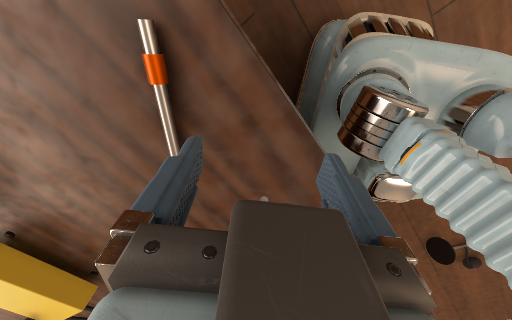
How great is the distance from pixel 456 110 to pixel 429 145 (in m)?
0.383

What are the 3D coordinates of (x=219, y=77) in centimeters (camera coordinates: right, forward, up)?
(-4.3, 23.9, 9.6)

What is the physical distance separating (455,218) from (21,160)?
0.591m

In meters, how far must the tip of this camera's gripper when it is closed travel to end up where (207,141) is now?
0.149

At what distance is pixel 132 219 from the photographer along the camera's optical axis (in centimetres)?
8.0

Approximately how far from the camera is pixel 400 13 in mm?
828

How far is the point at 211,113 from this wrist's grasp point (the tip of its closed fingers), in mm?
136

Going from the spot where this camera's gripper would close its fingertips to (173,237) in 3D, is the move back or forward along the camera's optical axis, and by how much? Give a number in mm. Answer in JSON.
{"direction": "back", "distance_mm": 91}

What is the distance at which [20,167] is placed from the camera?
0.320m

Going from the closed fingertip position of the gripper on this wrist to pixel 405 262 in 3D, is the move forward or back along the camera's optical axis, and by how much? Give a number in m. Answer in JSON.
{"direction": "back", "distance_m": 0.087}

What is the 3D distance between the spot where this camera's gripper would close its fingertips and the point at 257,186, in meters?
0.175

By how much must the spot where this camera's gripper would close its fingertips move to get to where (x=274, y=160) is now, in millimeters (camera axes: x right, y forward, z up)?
(22, 142, 0)

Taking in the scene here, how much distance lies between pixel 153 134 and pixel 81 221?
263 millimetres

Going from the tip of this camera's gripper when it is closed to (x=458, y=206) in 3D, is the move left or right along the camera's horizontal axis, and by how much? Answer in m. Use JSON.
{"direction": "right", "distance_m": 0.224}

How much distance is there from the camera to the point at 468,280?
1902mm

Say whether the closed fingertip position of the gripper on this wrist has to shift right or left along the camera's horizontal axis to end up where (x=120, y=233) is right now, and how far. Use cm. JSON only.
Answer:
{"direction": "left", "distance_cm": 5.6}

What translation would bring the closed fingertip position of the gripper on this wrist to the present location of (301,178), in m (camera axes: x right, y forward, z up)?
(0.065, 0.159, -0.028)

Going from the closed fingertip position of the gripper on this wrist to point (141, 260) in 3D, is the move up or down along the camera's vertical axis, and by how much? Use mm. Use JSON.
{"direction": "down", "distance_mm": 29}

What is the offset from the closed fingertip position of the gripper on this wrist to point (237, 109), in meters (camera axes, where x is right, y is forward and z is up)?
(-0.029, 0.101, 0.064)

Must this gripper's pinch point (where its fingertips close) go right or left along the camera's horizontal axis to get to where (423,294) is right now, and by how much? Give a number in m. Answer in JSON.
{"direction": "right", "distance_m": 0.046}
